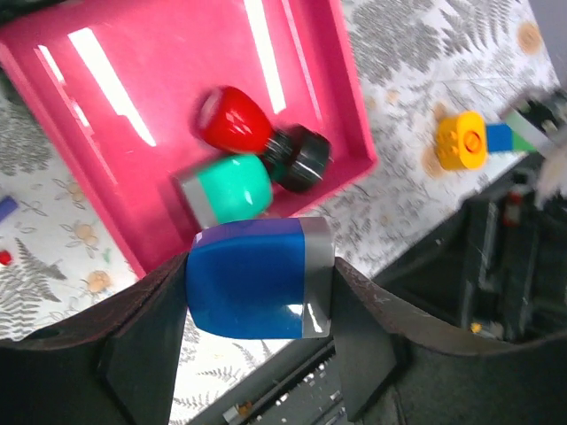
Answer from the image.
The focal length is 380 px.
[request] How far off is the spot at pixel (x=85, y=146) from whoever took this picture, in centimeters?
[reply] Roughly 19.7 cm.
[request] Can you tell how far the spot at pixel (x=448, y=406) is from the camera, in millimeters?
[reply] It's about 57 mm away.
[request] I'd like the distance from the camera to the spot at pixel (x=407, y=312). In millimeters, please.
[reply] About 91 mm.
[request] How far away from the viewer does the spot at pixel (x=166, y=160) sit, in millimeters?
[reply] Roughly 223 mm from the viewpoint.
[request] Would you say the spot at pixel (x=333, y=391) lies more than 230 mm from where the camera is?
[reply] Yes.
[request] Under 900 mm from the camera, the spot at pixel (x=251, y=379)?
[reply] Yes.
